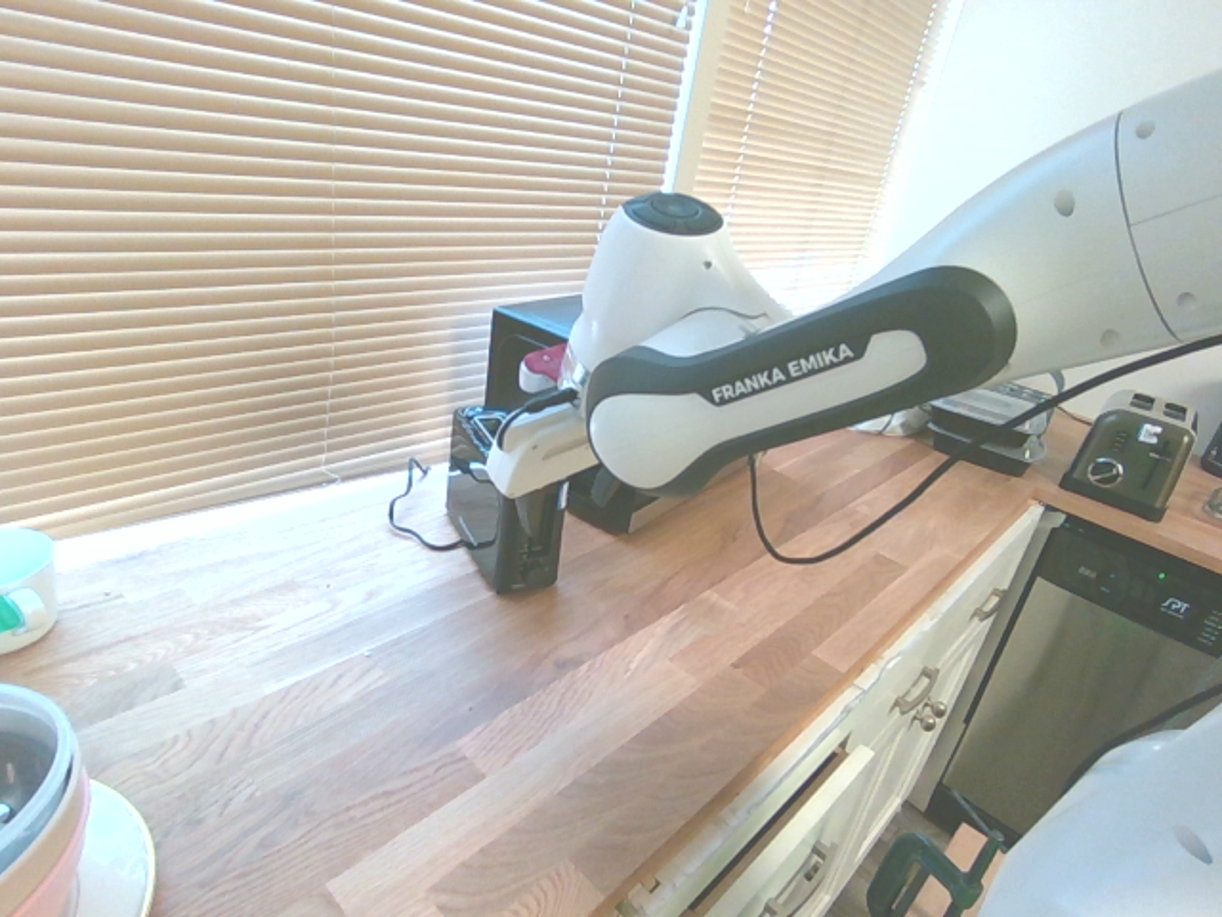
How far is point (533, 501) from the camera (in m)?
0.683
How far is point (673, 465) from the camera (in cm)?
45.6
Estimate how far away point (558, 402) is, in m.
0.599
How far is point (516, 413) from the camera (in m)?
0.583
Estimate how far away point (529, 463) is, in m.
0.616
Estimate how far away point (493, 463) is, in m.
0.626
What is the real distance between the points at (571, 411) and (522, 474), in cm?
6.5
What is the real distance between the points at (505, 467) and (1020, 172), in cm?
40.2
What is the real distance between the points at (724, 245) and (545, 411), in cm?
18.9
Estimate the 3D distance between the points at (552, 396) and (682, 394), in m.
0.185
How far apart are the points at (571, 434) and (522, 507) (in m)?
0.125
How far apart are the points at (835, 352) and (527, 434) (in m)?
0.279
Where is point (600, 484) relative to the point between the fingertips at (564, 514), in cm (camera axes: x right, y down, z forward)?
3.6, -3.0, 0.5
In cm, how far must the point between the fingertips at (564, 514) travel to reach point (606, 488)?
5.0
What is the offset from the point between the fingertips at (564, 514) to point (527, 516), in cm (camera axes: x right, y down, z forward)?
-3.1, -0.2, -5.3
